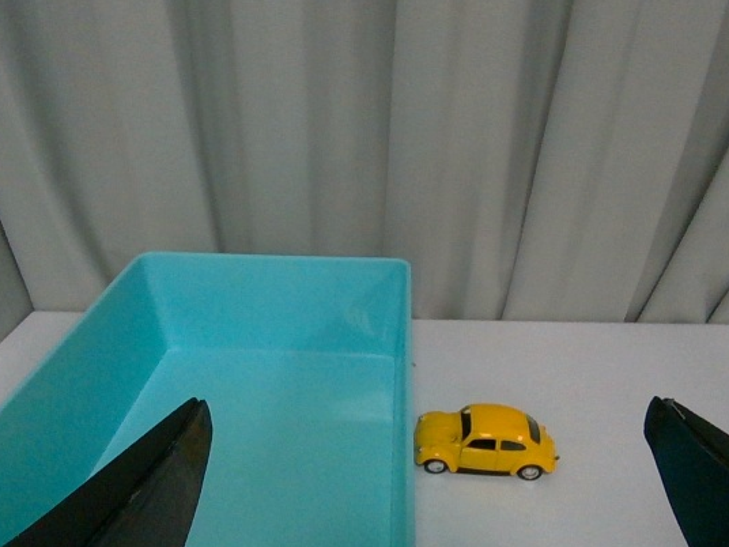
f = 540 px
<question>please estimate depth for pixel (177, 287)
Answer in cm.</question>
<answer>About 49.0 cm</answer>
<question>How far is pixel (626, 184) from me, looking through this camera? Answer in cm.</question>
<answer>About 46.6 cm</answer>
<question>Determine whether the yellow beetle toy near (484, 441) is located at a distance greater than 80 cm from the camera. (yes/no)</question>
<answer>No</answer>
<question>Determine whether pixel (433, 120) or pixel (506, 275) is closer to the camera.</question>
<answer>Pixel (433, 120)</answer>
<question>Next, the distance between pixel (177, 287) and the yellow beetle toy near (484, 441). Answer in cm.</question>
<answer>About 29.6 cm</answer>
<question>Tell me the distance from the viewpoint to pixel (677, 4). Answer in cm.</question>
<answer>About 38.8 cm</answer>
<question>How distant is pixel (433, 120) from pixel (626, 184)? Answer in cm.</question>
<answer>About 17.8 cm</answer>
